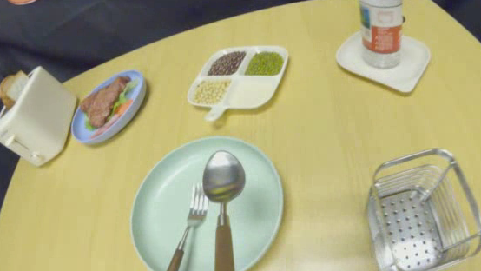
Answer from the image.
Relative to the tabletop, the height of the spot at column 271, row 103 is 0 cm.
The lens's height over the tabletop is 30 cm.
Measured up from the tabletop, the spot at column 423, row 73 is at 0 cm.
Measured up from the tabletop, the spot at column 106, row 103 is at 3 cm.
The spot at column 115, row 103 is 2 cm above the tabletop.
